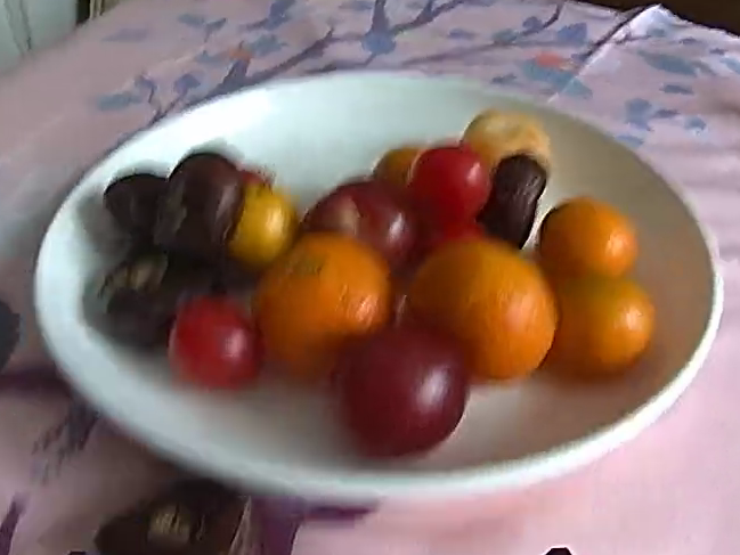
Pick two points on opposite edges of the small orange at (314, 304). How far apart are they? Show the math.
Real size ≈ 4.5 cm
Edge pixels: (264, 347), (376, 253)
Apparent size = √((376 − 264)² + (347 − 253)²) = 146 px
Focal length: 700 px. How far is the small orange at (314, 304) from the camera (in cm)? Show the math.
Distance from the camera = focal length × real size ÷ apparent size = 700 × 4.5 ÷ 146 = 21.6 cm
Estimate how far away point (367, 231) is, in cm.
23.5
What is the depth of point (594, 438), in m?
0.170
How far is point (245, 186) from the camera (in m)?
0.247
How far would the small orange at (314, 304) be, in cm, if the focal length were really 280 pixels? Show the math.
Distance from the camera = focal length × real size ÷ apparent size = 280 × 4.5 ÷ 146 = 8.6 cm
